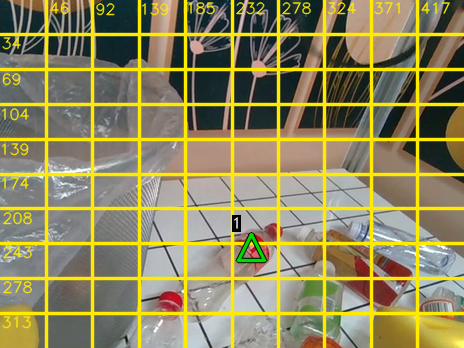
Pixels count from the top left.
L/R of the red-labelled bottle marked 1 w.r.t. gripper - right
